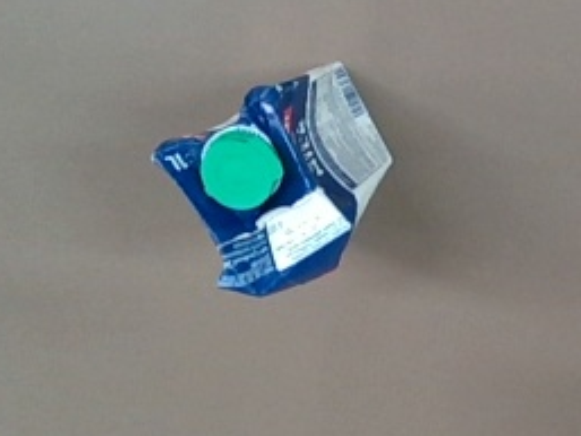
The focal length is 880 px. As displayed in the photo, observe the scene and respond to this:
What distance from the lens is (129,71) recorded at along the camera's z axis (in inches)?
22.29

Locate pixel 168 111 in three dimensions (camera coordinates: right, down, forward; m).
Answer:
(-0.074, -0.067, 0.567)

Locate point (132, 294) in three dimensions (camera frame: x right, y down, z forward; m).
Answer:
(-0.100, 0.050, 0.597)

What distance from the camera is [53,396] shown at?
62.3cm

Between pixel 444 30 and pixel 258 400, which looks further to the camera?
pixel 258 400

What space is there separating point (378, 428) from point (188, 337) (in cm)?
13.9

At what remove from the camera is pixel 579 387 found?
1.821 ft

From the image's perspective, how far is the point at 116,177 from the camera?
1.910ft

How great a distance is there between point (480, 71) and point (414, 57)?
0.041 meters

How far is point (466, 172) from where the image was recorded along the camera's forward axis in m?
0.540

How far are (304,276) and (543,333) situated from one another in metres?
0.246

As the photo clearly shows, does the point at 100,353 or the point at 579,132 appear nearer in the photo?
the point at 579,132

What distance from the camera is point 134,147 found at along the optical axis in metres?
0.576

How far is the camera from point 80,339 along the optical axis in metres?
0.611

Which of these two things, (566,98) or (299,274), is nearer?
(299,274)

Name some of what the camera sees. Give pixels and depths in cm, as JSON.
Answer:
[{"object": "milk", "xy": [270, 195], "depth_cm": 35.5}]

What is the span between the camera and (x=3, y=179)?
1.956ft

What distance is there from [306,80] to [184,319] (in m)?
0.231
